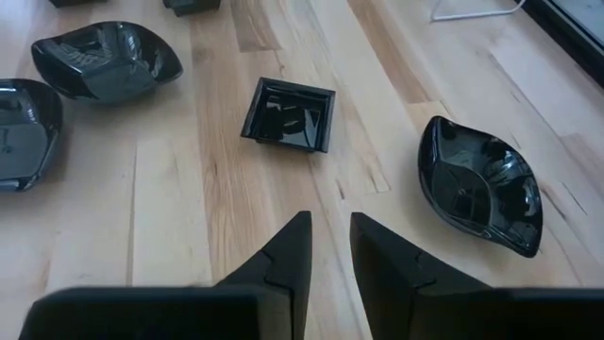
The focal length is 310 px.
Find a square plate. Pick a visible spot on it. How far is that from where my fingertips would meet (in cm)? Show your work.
Where the fingertips would meet: pixel (332, 223), depth ≈ 10.9 cm
Square plate: pixel (289, 114), depth ≈ 24.1 cm
Forward = object depth - fingertip depth = 24.1 - 10.9 = 13.2 cm
Right of the fingertips ≈ -2.1 cm
Down from the fingertips ≈ -6.3 cm
Distance = √(forward² + right² + down²) = √(13.2² + (-2.1)² + (-6.3)²) = 14.8 cm
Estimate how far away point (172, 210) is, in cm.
20.0
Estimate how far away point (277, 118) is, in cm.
23.7
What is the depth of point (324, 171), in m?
0.227
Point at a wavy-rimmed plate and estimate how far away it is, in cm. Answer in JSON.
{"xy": [481, 184], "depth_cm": 21.4}
